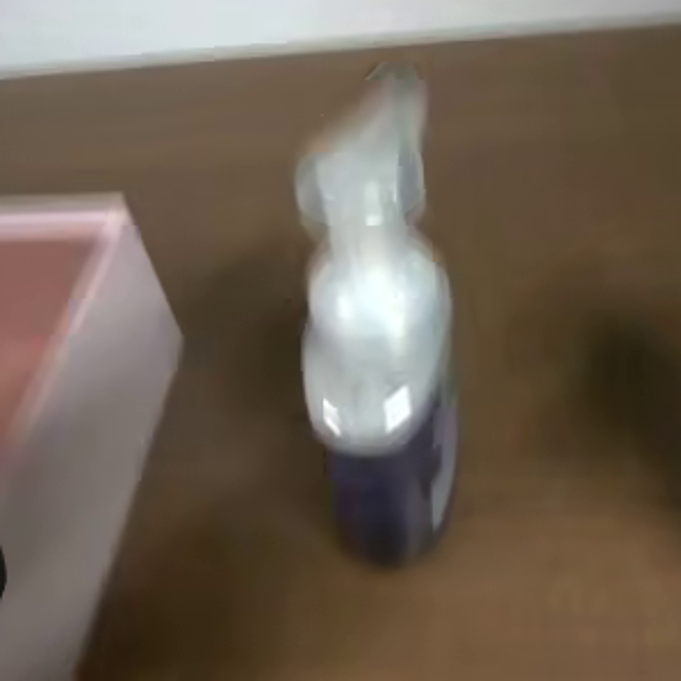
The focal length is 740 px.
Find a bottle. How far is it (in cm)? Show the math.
Location: (376, 335)
Endpoints: (309, 321), (450, 313)
Apparent size = √((450 − 309)² + (321 − 313)²) = 141 px
True size ≈ 4.3 cm
Depth = focal length × true size / apparent size = 740 × 4.3 / 141 = 22.6 cm
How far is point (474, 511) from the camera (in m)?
0.303
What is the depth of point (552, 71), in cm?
52.7
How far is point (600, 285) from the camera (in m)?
0.379
